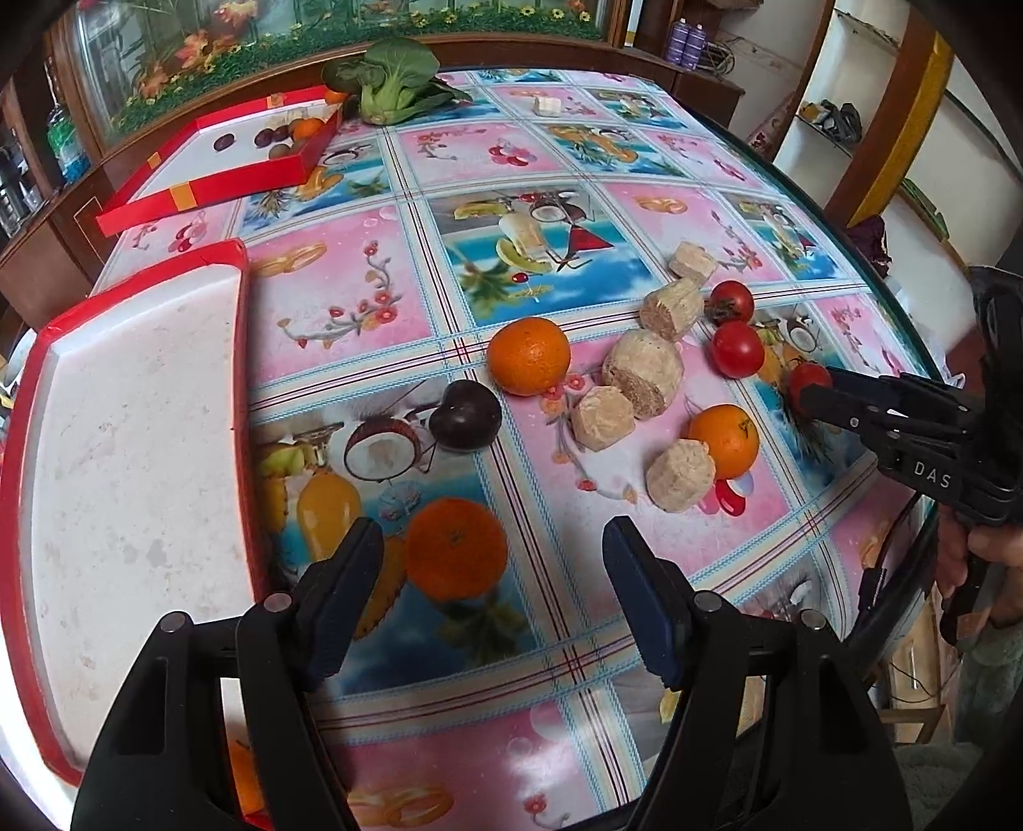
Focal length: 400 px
width across the dark plum at column 465, row 422 (cm): 2.6
the dark plum at column 465, row 422 to the orange at column 456, row 547 dist (cm): 4.9
